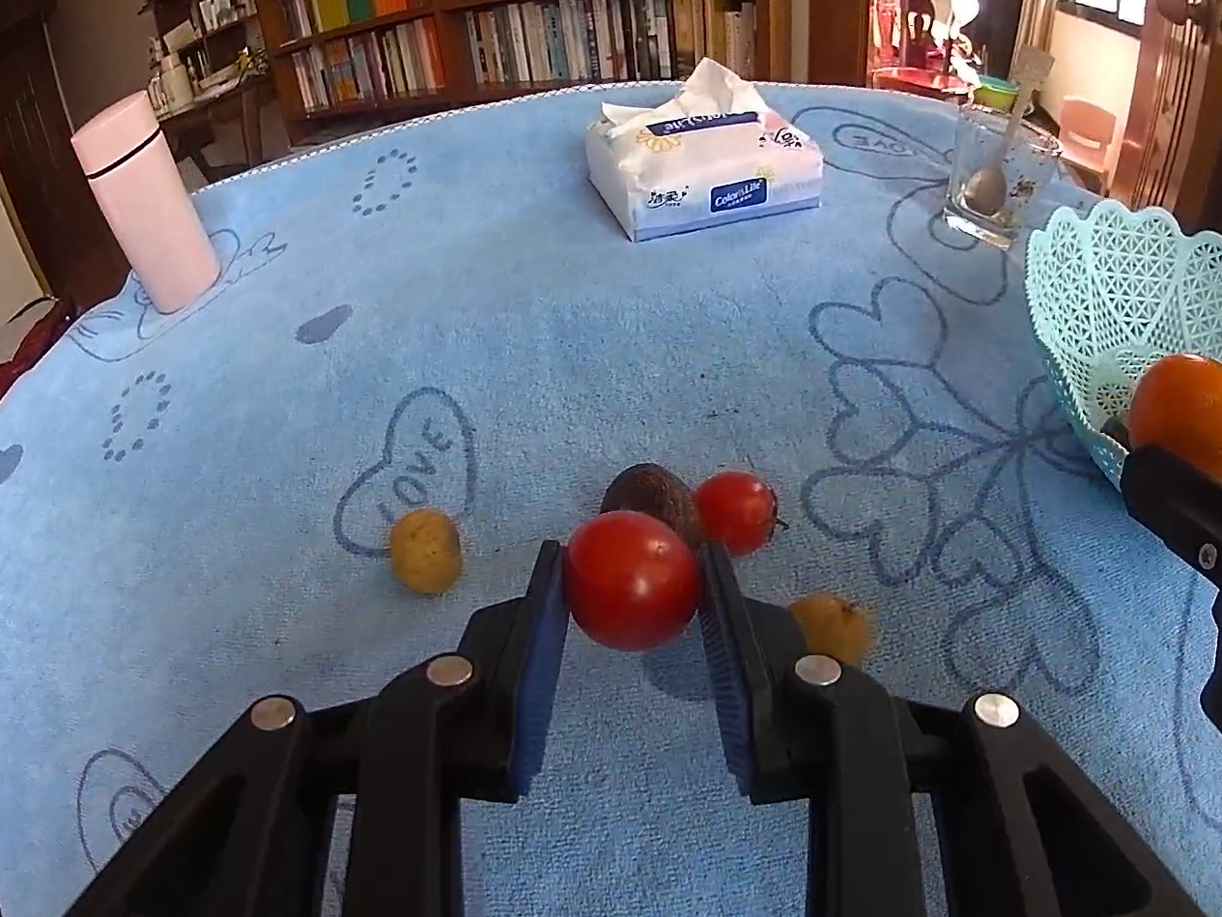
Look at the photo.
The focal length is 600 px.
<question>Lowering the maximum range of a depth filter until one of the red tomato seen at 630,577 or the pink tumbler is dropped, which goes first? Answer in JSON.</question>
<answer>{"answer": "the pink tumbler"}</answer>
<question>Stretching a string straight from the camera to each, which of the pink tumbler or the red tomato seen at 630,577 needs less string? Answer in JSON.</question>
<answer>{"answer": "the red tomato"}</answer>
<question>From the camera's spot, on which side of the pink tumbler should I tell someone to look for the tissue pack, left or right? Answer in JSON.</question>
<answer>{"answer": "right"}</answer>
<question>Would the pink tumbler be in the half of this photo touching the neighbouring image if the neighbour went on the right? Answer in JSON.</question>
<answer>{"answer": "no"}</answer>
